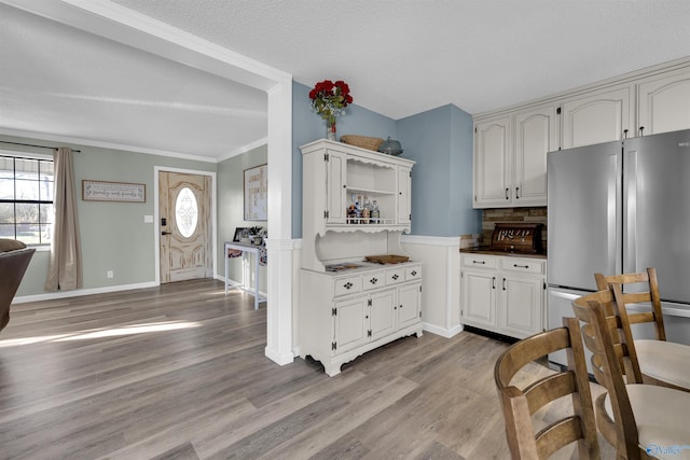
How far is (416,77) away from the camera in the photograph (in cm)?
271

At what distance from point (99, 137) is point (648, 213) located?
6662 mm

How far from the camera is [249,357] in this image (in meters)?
2.81

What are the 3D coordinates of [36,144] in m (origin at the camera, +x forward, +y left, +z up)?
(4.65, 4.64, 1.28)

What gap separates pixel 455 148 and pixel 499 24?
1.42 metres

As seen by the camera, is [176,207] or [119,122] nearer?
[119,122]

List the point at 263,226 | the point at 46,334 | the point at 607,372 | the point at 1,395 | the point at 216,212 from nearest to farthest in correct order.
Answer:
the point at 607,372
the point at 1,395
the point at 46,334
the point at 263,226
the point at 216,212

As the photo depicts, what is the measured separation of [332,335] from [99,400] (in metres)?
1.66

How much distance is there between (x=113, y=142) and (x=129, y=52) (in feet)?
11.5

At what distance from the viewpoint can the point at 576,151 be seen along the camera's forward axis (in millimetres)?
2453

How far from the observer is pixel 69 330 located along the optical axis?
3.46 m

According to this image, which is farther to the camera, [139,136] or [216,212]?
[216,212]

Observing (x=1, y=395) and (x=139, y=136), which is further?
(x=139, y=136)

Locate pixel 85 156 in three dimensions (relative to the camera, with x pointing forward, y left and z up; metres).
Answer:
(5.00, 4.18, 1.18)

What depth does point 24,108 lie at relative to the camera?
11.8 feet

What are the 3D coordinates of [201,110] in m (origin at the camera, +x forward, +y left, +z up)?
(3.65, 1.70, 1.41)

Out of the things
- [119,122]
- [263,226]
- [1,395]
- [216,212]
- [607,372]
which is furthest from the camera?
[216,212]

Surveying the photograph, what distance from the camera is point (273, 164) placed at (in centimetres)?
274

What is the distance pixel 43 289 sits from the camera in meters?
4.71

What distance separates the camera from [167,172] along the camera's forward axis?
5.91 metres

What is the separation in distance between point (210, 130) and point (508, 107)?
3847 mm

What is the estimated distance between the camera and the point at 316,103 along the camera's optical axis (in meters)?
2.72

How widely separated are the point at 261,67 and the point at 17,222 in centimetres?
486
